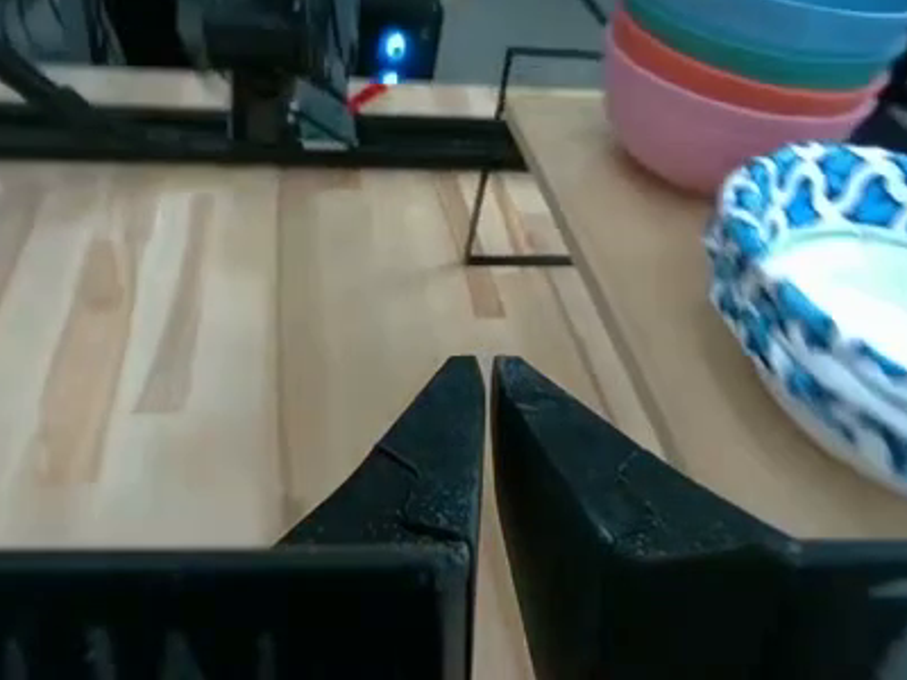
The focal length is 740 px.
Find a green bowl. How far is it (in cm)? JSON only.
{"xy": [778, 69], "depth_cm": 34.4}
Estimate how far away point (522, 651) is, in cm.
35.6
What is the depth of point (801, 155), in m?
0.328
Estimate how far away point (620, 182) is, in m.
0.434
